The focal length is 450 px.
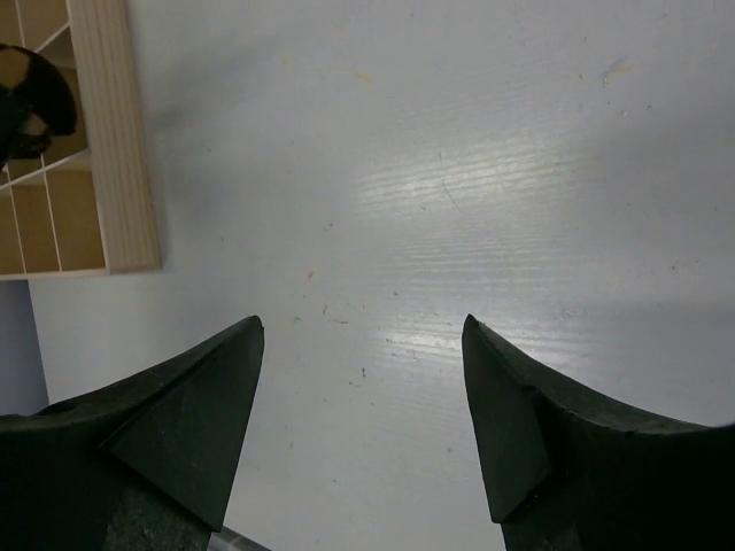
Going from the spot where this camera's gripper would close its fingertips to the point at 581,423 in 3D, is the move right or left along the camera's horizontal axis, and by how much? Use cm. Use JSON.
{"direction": "right", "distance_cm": 3.6}

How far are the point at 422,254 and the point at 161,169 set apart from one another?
0.952 feet

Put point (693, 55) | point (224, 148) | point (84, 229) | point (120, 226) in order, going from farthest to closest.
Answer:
1. point (84, 229)
2. point (120, 226)
3. point (224, 148)
4. point (693, 55)

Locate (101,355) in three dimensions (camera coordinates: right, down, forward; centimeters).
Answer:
(-34.5, 10.3, 56.2)

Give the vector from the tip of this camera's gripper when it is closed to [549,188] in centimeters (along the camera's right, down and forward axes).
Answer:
(9.1, -6.0, 7.3)

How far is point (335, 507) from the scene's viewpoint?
1.131 feet

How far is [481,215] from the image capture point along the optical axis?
0.804 ft

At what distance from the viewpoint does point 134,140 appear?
1.399 ft

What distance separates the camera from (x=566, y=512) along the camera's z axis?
0.218 feet

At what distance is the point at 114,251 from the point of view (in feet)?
1.343

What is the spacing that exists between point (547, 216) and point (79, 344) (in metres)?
0.623

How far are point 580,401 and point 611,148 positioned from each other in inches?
6.42

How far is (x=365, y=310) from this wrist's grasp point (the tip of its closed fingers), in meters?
0.153

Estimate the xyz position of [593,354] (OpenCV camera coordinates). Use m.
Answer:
(0.106, 0.040, 0.221)

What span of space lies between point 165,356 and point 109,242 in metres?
0.131

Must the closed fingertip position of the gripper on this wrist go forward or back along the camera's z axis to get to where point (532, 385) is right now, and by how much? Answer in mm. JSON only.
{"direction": "back", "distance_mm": 60}

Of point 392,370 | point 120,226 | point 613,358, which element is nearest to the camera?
point 613,358

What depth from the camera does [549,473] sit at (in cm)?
7.2

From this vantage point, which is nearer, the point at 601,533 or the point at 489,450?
the point at 601,533

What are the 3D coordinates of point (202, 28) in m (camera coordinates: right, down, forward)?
(-0.141, -0.198, 0.362)

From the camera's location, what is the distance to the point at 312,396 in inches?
13.48

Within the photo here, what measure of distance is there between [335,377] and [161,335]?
0.789 feet

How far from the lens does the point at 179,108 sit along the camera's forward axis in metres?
0.394

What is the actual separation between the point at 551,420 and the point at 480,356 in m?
0.049

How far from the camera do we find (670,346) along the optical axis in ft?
0.659

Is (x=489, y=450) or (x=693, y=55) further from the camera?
(x=693, y=55)

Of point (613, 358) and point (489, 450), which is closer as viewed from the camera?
point (489, 450)
